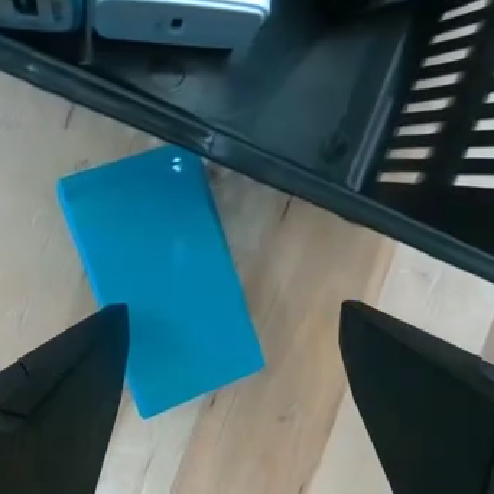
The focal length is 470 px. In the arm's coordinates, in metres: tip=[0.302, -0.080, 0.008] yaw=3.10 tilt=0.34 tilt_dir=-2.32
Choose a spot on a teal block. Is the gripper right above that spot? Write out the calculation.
Teal block: at (161, 292)
Where the gripper would land: (227, 311)
Gap right in the image ~ -0.016 m
Gap up in the image ~ 0.006 m
Image right, in the arm's axes = (cos(yaw), sin(yaw)) = (cos(3.10), sin(3.10)) = (-0.999, 0.042)
Image up, in the arm's axes = (-sin(yaw), cos(yaw)) = (-0.042, -0.999)
Move = gap right * image right + gap up * image up = -0.016 * (-0.999, 0.042) + 0.006 * (-0.042, -0.999) = (0.016, -0.007) m
Goal = tip + move = (0.302, -0.080) + (0.016, -0.007) = (0.318, -0.087) m
Length of the move = sqrt(0.016**2 + (-0.007)**2) = 0.017 m
Lined up (within 0.02 m)? 0.017 < 0.02, so yes
